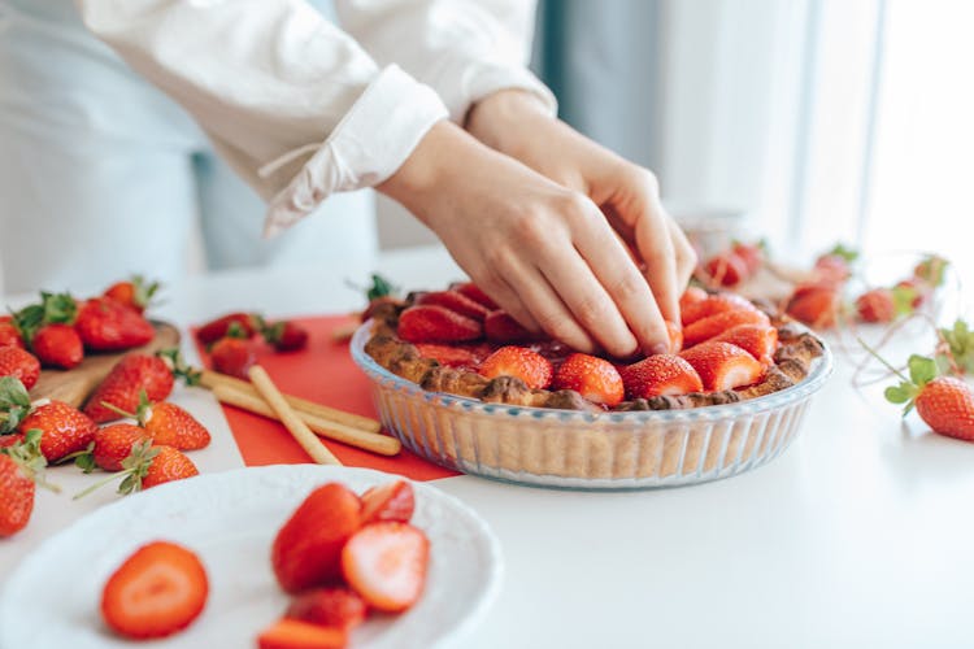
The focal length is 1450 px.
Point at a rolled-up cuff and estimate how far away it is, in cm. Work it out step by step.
Position in the image: (359, 146)
Endpoints: (264, 227), (429, 87)
Span in the image = sqrt((429 - 264)**2 + (227 - 87)**2) = 216 px
Actual span ~ 12.4 cm
Depth = focal length * actual span / span in the image = 1450 * 12.4 / 216 = 83.2 cm
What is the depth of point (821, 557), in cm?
67.3
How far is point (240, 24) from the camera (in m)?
0.873
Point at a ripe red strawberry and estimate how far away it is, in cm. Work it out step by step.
Position in the image: (316, 538)
Endpoints: (285, 589), (346, 488)
Span in the image = sqrt((346 - 285)**2 + (589 - 488)**2) = 118 px
Actual span ~ 5.0 cm
Depth = focal length * actual span / span in the image = 1450 * 5.0 / 118 = 61.4 cm
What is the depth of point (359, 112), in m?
0.827
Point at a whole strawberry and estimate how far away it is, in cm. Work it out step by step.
Position in the image: (137, 383)
Endpoints: (85, 409), (181, 361)
Span in the image = sqrt((181 - 85)**2 + (409 - 361)**2) = 107 px
Actual span ~ 6.1 cm
Depth = focal length * actual span / span in the image = 1450 * 6.1 / 107 = 82.7 cm
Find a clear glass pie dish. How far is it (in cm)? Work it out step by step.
Position in the image: (588, 435)
Endpoints: (382, 419), (791, 439)
Span in the image = sqrt((791 - 382)**2 + (439 - 419)**2) = 409 px
Actual span ~ 20.5 cm
Depth = focal length * actual span / span in the image = 1450 * 20.5 / 409 = 72.7 cm
